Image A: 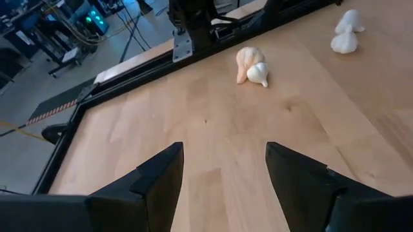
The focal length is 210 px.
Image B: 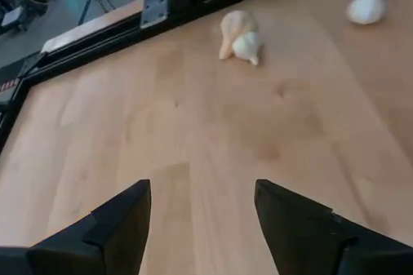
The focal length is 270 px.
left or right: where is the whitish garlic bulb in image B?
right
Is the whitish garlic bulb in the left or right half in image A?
right
